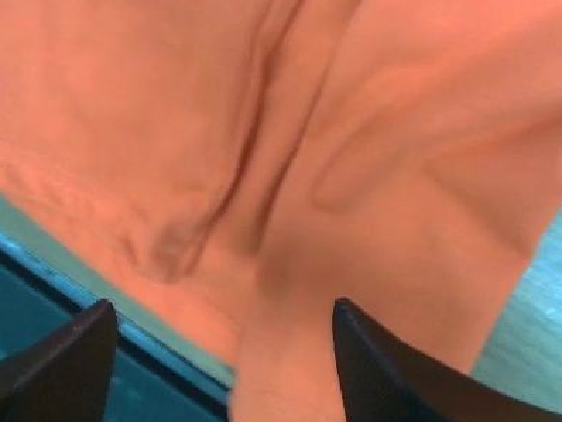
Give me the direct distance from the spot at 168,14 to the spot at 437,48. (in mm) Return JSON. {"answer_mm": 83}
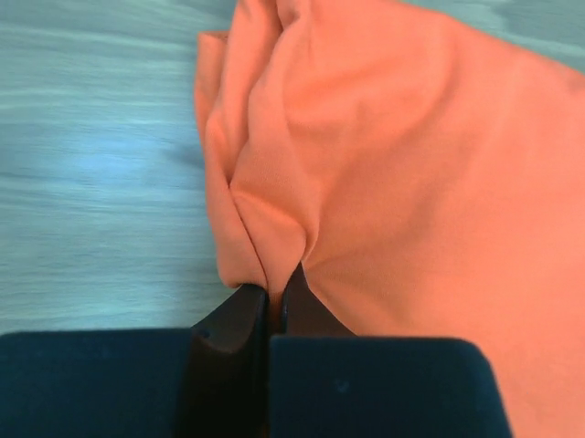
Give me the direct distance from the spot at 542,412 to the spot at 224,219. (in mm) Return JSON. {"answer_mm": 176}
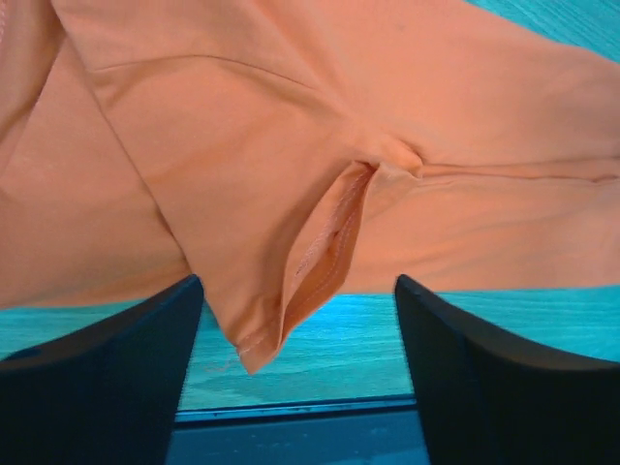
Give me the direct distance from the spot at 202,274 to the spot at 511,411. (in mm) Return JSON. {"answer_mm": 190}
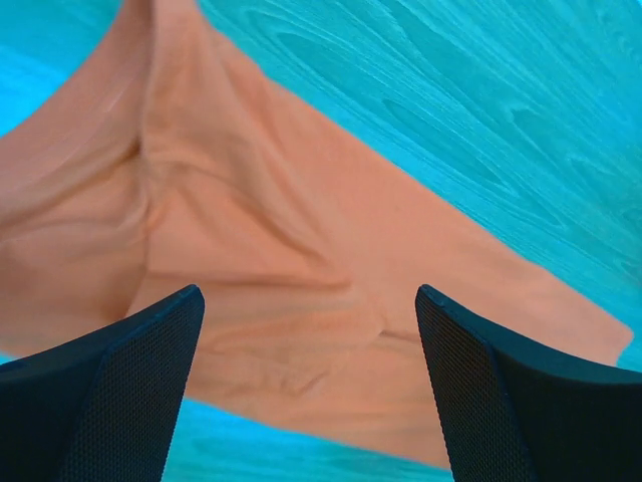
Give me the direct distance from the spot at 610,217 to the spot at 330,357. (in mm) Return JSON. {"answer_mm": 408}
